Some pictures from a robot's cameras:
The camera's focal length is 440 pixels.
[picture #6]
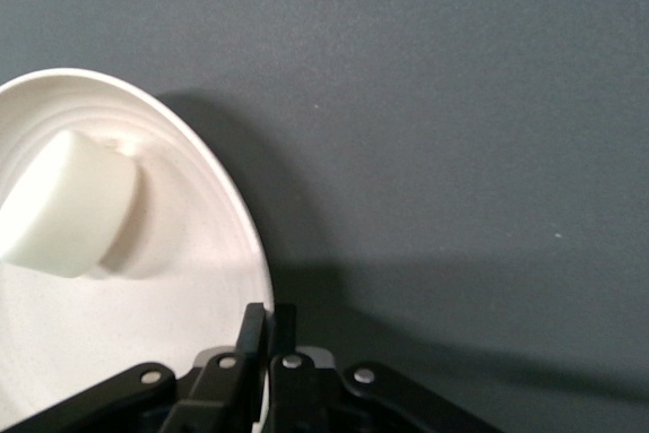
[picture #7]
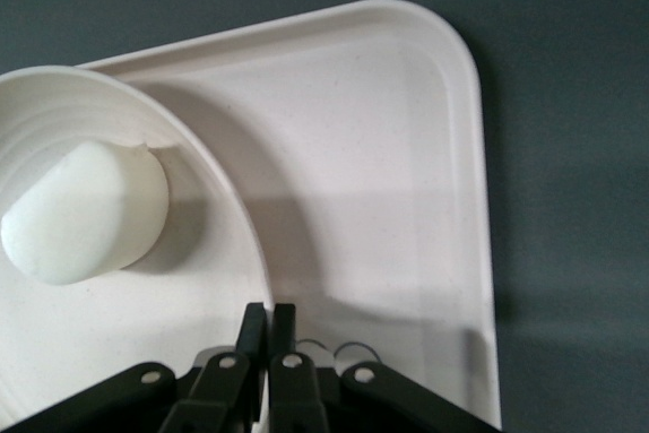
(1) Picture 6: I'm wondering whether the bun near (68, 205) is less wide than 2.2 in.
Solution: Yep
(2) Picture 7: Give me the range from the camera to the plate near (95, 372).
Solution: The plate near (95, 372) sits about 8.0 in away.
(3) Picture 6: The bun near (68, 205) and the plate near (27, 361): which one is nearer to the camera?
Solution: The bun is closer.
